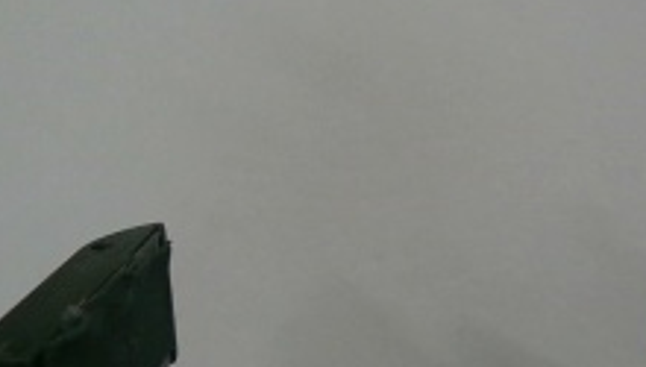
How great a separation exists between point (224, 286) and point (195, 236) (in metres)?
0.014

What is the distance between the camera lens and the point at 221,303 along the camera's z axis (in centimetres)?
13.6

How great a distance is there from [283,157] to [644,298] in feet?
0.292

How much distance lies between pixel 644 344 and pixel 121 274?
110mm

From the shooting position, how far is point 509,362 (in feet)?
0.423

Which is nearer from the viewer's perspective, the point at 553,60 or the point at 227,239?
the point at 227,239

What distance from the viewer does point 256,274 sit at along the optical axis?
139 mm

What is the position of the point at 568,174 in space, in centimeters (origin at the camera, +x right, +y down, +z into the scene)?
(6.0, -0.2, 15.2)

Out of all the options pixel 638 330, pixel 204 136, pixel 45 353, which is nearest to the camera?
pixel 45 353

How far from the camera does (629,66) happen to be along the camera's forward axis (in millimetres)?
170

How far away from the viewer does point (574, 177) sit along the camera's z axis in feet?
0.499

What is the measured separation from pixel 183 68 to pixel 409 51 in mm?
59

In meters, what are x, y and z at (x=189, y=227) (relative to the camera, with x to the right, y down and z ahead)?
(-0.030, 0.010, 0.145)

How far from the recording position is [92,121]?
16.1 cm

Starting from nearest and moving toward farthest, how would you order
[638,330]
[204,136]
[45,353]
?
[45,353] → [638,330] → [204,136]

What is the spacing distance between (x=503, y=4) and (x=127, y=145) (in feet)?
0.358

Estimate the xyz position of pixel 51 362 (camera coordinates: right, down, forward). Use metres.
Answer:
(-0.026, 0.017, 0.062)

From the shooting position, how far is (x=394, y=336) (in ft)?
0.433

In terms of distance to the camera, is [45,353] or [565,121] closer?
[45,353]

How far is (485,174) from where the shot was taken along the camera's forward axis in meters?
0.152

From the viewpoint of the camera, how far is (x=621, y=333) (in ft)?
0.434

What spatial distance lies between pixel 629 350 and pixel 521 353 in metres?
0.024

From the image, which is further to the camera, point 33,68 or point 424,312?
point 33,68
